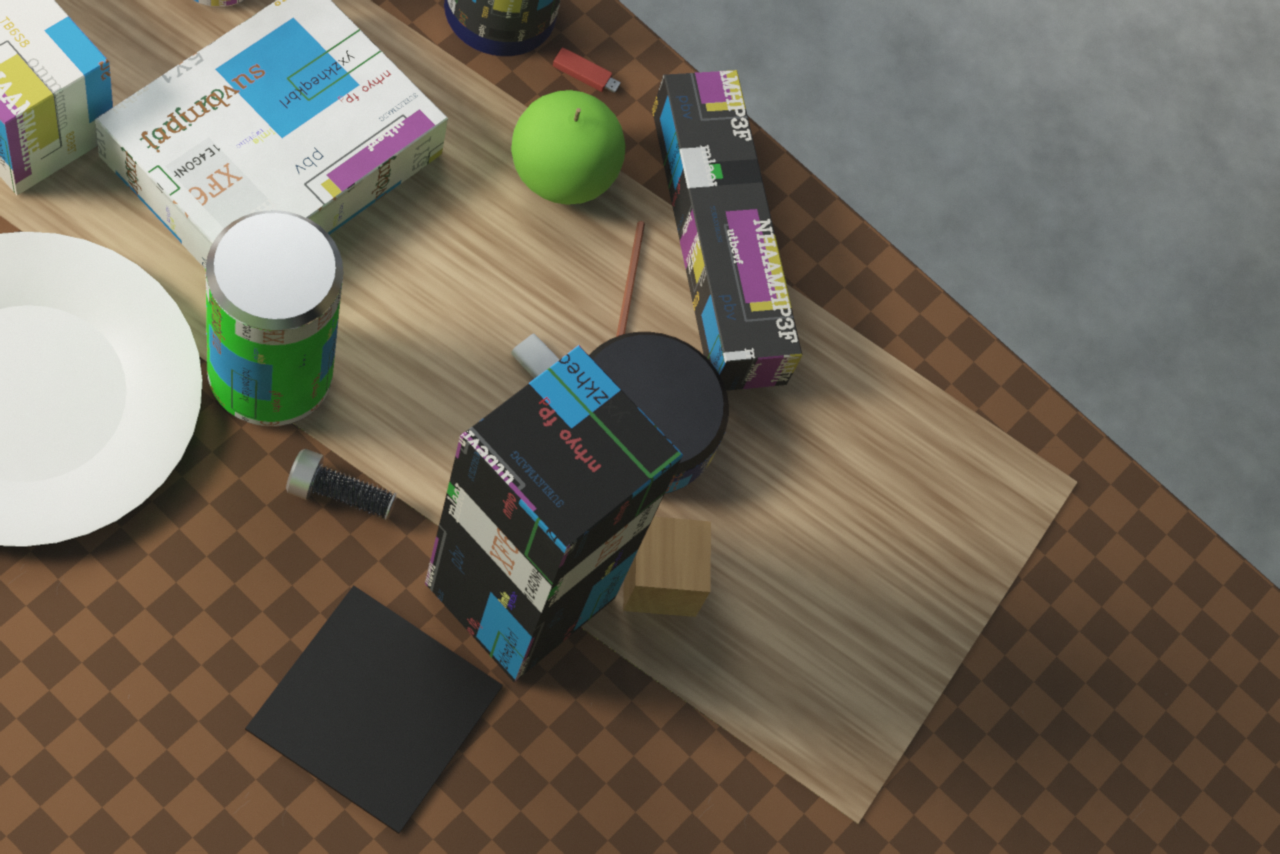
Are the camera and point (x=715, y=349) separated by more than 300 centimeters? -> No
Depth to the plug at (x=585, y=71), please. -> 127.8 centimeters
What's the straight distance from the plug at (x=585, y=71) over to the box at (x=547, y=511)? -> 40.3 centimeters
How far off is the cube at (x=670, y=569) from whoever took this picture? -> 112.2 centimeters
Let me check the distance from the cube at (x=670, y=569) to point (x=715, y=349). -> 13.8 centimeters
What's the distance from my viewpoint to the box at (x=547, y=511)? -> 95.8 centimeters
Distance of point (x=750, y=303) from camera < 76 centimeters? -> No
